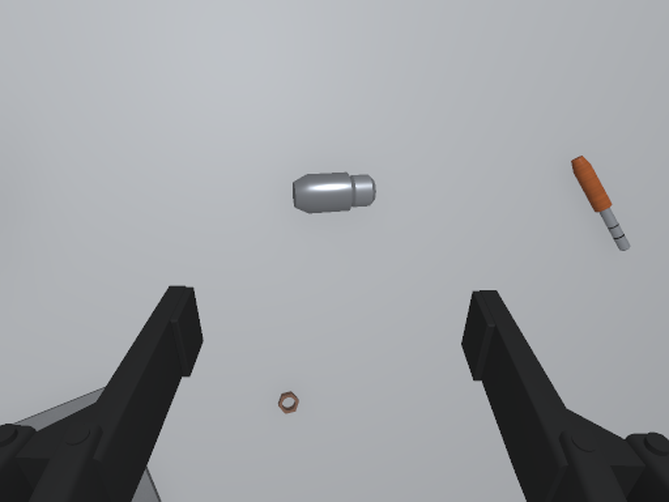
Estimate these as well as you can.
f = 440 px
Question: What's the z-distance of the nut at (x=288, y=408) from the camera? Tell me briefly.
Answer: 238 millimeters, roughly.

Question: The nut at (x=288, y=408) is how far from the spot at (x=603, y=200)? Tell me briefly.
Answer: About 221 millimeters apart.

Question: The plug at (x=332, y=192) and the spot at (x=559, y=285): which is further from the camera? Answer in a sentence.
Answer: The spot at (x=559, y=285) lies farther out.

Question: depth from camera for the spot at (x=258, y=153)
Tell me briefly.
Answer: Depth: 236 millimeters.

